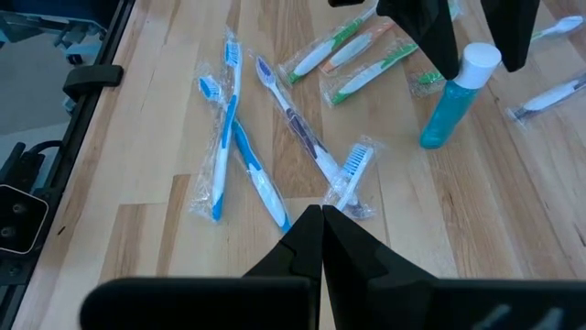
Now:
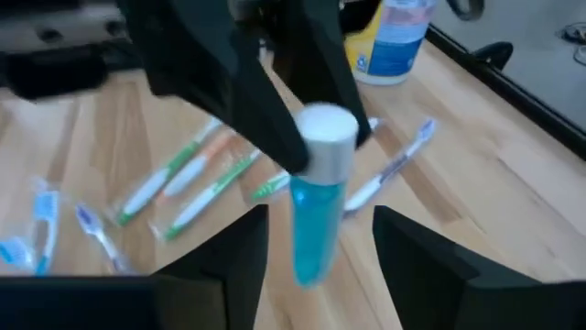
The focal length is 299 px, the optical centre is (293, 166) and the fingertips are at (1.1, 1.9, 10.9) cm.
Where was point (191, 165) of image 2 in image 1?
[356, 40]
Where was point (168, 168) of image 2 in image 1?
[334, 40]
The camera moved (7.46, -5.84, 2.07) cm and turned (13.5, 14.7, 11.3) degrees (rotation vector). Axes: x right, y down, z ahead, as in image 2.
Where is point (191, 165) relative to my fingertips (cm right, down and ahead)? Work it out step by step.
Same point in image 1: (356, 40)
Lens distortion: small
Without the rotation = (356, 40) rotated by (-13.5, -14.7, -11.3) degrees = (260, 116)
Disparity in x = 260 − 191 = 69 px
Pixels from centre = 260 − 293 = -33 px
Depth = (focal length × move right − pixels from centre × move ahead) ÷ disparity = (299 × 7.46 − (-33) × 2.07) ÷ 69 = (2230.54 − (-68.31)) ÷ 69 = 2298.85 ÷ 69 = 33.3 cm
Right of the camera = (x − centre x) × depth ÷ focal length = (191 − 293) × 33.3 ÷ 299 = -11.4 cm
Down from the camera = (y − centre y) × depth ÷ focal length = (165 − 166) × 33.3 ÷ 299 = -0.1 cm
From the fingertips = (right, down, depth) − fingertips = (-11.4, -0.1, 33.3) − (1.1, 1.9, 10.9) = (-12.5, -2.0, 22.4) cm
If I closed now, would that point be between the fingertips? no
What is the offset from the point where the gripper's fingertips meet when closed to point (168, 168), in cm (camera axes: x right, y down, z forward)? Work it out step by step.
Same point in image 1: (334, 40)
Lens distortion: small
Without the rotation = (334, 40) rotated by (-13.5, -14.7, -11.3) degrees = (240, 118)
Disparity in x = 240 − 168 = 72 px
Pixels from centre = 240 − 293 = -53 px
Depth = (focal length × move right − pixels from centre × move ahead) ÷ disparity = (299 × 7.46 − (-53) × 2.07) ÷ 72 = (2230.54 − (-109.71)) ÷ 72 = 2340.25 ÷ 72 = 32.5 cm
Right of the camera = (x − centre x) × depth ÷ focal length = (168 − 293) × 32.5 ÷ 299 = -13.6 cm
Down from the camera = (y − centre y) × depth ÷ focal length = (168 − 166) × 32.5 ÷ 299 = 0.2 cm
From the fingertips = (right, down, depth) − fingertips = (-13.6, 0.2, 32.5) − (1.1, 1.9, 10.9) = (-14.7, -1.7, 21.6) cm
If I closed now, would that point be between the fingertips? no
